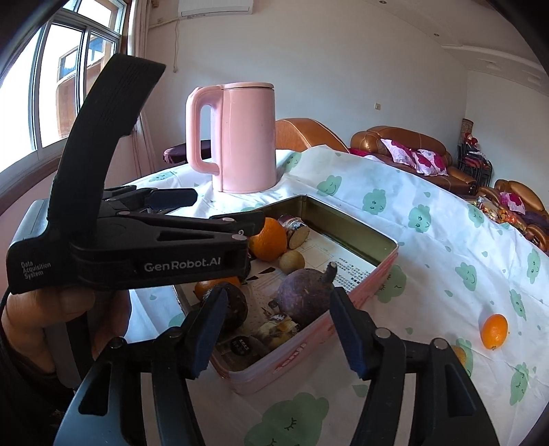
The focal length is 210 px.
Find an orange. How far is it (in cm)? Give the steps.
Pixel: (269, 243)
Edges: (257, 257), (282, 226)
Span in the image = √((282 - 257)² + (257 - 226)²) = 40 px
Real span ≈ 4.3 cm
Depth = focal length · real span / span in the image = 210 · 4.3 / 40 = 22.6 cm
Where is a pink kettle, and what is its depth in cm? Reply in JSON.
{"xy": [243, 166], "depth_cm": 37.1}
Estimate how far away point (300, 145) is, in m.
1.230
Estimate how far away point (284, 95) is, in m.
1.990
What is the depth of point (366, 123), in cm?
233.3
